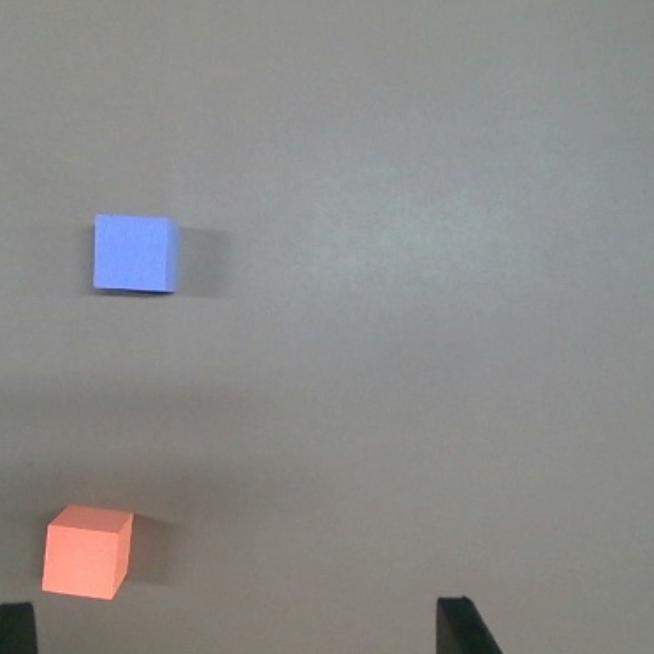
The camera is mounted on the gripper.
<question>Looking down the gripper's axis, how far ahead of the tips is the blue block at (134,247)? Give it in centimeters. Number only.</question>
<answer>40.5</answer>
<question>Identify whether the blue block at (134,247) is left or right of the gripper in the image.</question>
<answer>left</answer>
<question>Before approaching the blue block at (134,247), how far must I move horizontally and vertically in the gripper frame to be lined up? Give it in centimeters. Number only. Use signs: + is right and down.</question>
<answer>[-10.5, -11.0]</answer>
